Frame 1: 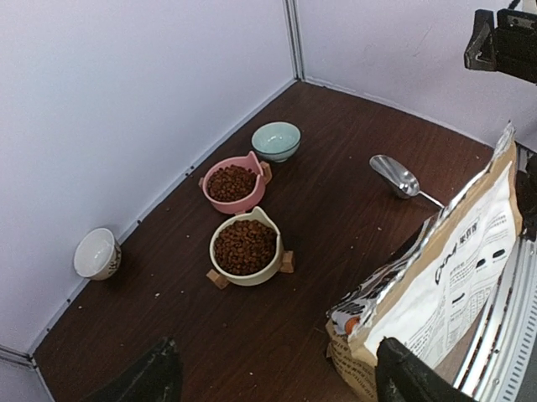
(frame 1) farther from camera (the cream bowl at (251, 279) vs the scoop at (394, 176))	scoop
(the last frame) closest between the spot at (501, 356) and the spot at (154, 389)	spot at (154, 389)
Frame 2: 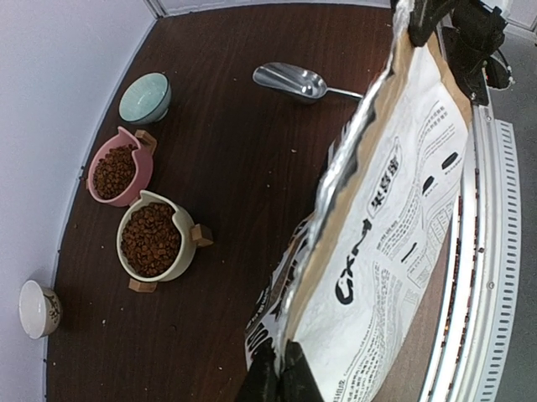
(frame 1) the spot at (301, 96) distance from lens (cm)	81
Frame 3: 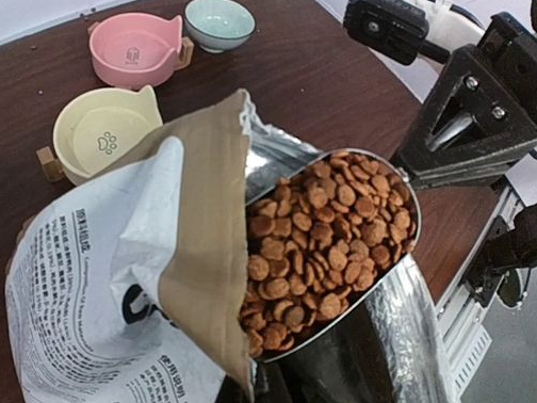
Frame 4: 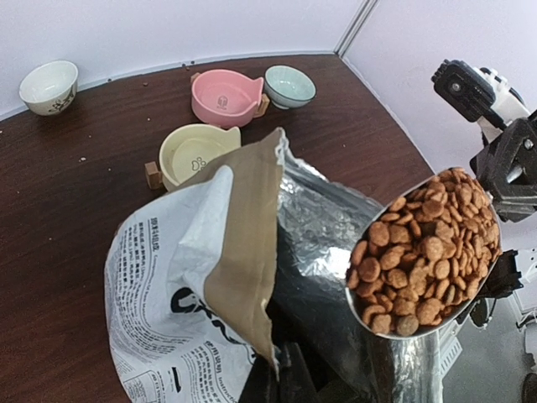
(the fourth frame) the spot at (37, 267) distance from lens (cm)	29
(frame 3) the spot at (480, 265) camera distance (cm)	52
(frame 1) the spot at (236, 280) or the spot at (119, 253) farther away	spot at (119, 253)
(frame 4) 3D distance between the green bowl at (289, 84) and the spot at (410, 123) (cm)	40
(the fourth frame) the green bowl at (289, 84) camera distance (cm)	57
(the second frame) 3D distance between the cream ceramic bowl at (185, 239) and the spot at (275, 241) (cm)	12
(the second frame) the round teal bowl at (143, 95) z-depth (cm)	49
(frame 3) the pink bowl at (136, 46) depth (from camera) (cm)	46
